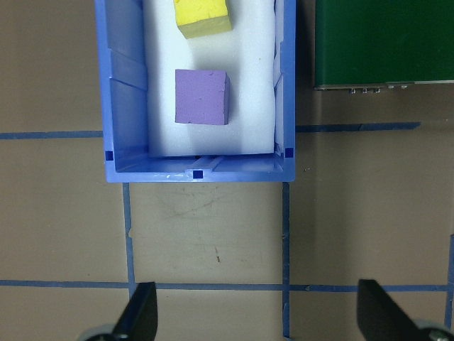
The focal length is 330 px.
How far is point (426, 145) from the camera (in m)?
0.451
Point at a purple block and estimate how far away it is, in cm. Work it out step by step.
Location: (202, 96)
Endpoints: (202, 70), (202, 124)
Apparent size = 124 - 70 = 54 px
Physical size ~ 6.3 cm
Distance from the camera = focal length * physical size / apparent size = 330 * 6.3 / 54 = 38.5 cm
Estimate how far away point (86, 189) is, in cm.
50.7
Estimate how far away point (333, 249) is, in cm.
48.4
